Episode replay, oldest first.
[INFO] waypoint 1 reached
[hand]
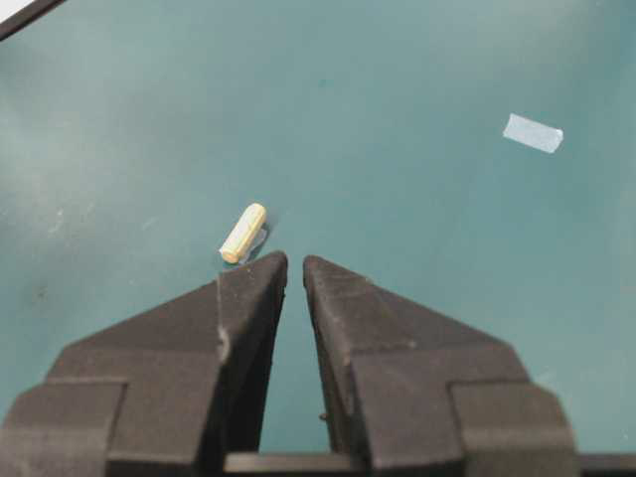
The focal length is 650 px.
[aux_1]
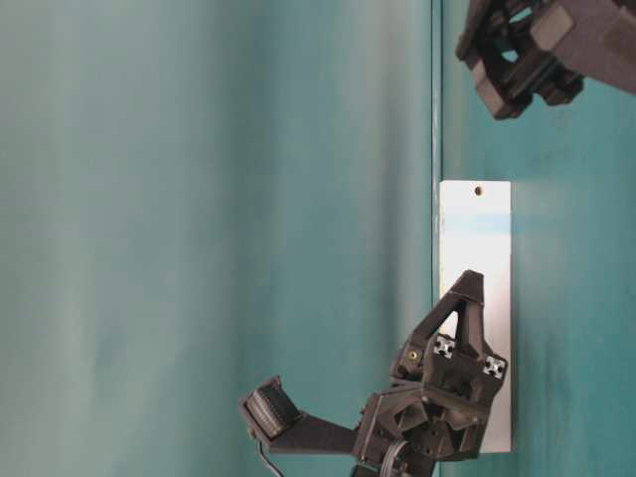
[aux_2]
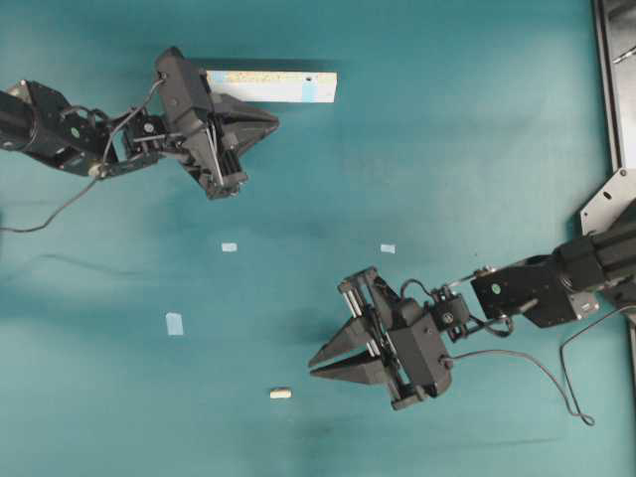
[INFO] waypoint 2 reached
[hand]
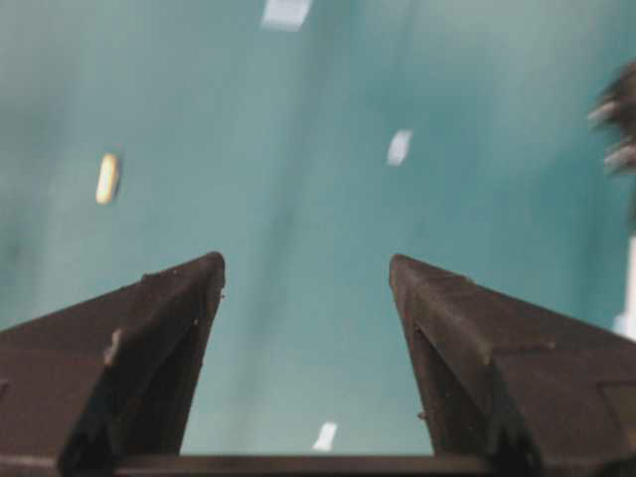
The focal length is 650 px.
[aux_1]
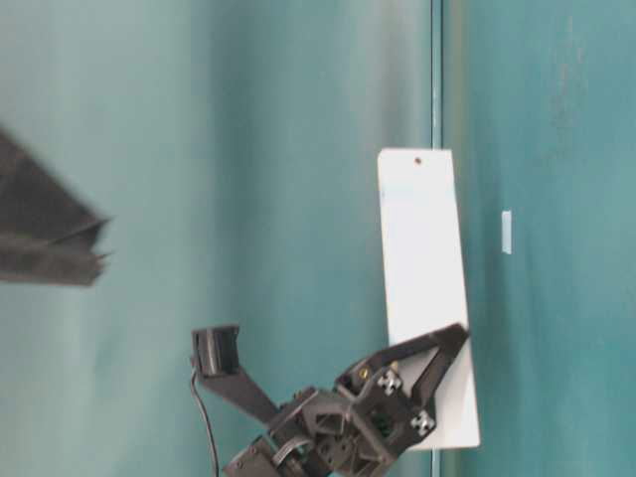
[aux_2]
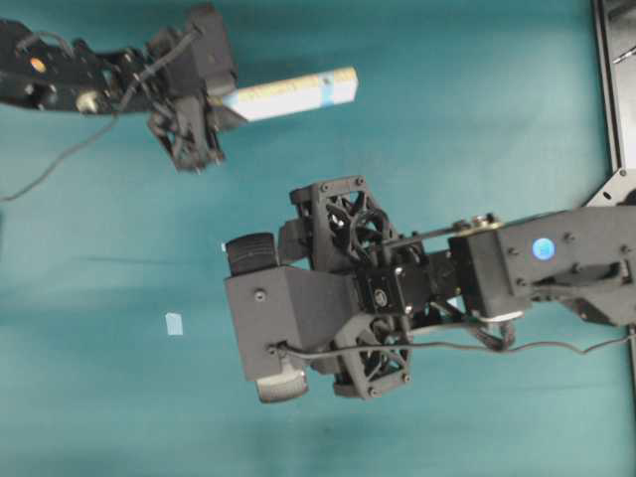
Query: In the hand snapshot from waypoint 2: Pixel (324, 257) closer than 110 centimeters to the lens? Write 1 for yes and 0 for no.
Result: 1
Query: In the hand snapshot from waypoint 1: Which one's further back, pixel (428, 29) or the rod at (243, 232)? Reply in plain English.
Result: pixel (428, 29)
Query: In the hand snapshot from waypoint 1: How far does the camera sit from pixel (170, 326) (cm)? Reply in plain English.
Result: It's 10.0 centimeters away.
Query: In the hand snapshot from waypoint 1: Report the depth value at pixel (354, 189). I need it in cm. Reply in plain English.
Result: That's 25.9 centimeters.
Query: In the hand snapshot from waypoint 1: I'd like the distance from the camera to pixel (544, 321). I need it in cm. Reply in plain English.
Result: About 24.0 centimeters.
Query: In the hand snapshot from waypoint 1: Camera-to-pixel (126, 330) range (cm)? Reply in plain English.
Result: Maybe 9.8 centimeters.
